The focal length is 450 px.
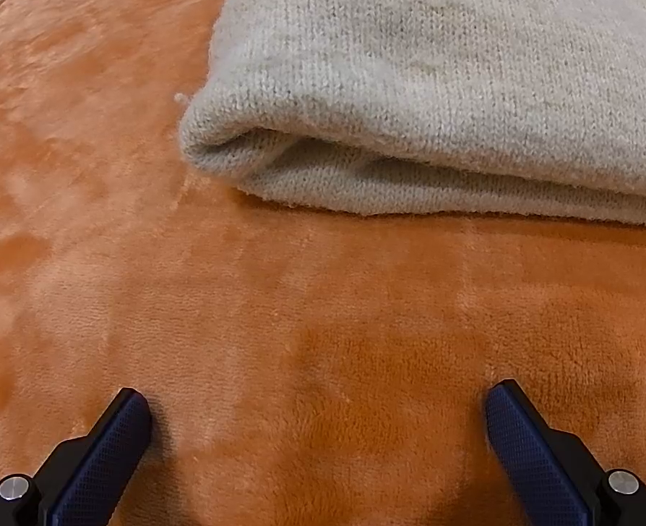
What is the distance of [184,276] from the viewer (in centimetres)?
12.9

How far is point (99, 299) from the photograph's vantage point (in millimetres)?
126

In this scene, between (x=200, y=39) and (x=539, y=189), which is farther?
(x=200, y=39)

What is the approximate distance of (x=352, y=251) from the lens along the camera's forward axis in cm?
13.1

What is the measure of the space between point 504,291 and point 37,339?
14.0cm

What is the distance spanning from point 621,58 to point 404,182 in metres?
0.083

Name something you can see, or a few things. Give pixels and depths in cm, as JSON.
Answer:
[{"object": "orange plush blanket", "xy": [41, 190], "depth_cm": 15.8}, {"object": "grey knitted sweater", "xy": [476, 60], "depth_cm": 11.0}]

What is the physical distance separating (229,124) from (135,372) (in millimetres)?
70

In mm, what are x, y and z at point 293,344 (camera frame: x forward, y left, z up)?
(115, 8, -21)

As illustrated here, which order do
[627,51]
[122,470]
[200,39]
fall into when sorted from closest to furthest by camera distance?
[122,470], [627,51], [200,39]

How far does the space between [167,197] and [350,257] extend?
0.069 m

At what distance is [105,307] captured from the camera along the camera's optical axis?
124mm

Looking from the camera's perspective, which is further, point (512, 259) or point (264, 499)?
point (512, 259)

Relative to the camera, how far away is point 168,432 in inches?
4.05

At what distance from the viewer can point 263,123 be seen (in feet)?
0.349

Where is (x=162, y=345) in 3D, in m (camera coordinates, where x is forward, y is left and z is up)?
(0.116, 0.044, -0.022)

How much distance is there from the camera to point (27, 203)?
0.506 ft

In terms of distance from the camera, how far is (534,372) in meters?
0.106
